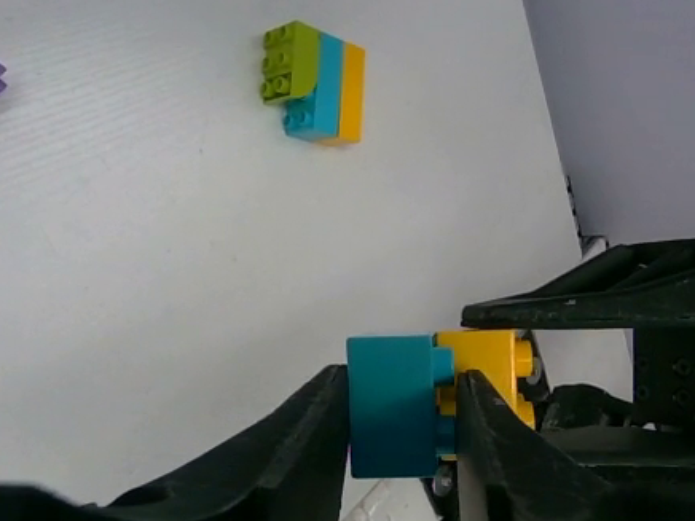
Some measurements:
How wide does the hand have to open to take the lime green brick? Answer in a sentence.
Edge to edge, the lime green brick spans 3.5 cm.
